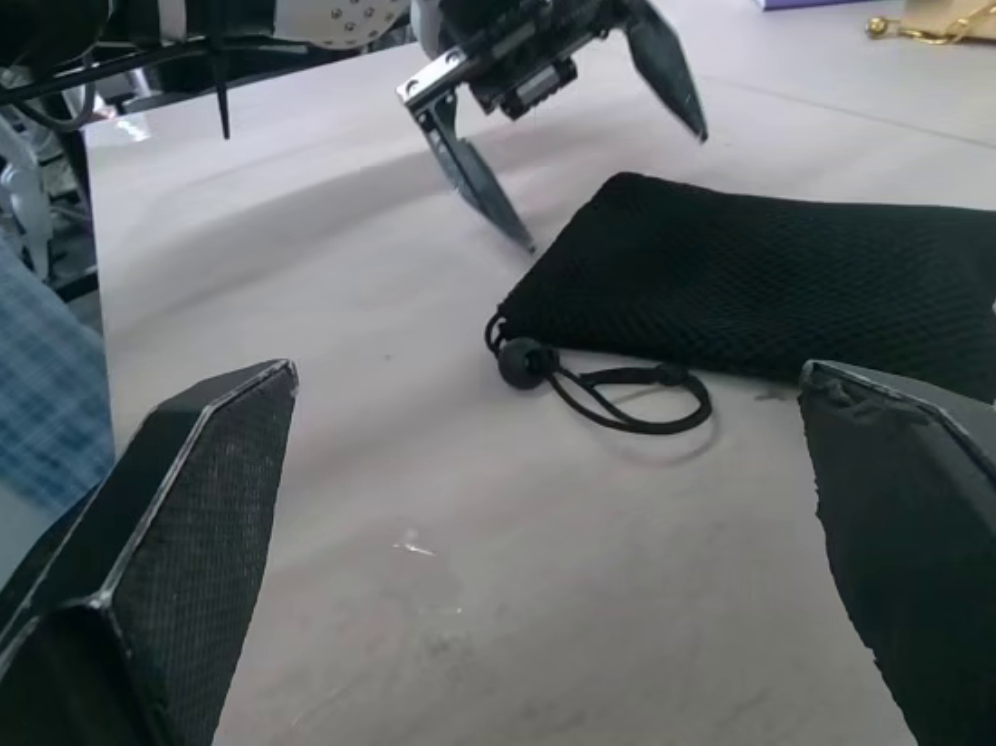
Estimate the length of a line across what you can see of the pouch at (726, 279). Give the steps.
Physical span ≈ 13.8 cm
Edge pixels: (539, 260), (991, 307)
Apparent span = √((991 − 539)² + (307 − 260)²) = 454 px
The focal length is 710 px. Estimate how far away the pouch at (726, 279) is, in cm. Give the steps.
Distance from the camera = focal length × physical span / apparent span = 710 × 13.8 / 454 = 21.6 cm
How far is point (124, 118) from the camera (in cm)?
62.1
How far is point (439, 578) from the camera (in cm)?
17.0
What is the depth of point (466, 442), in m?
0.207
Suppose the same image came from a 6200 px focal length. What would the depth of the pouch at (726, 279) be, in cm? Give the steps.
Distance from the camera = focal length × physical span / apparent span = 6200 × 13.8 / 454 = 188.5 cm
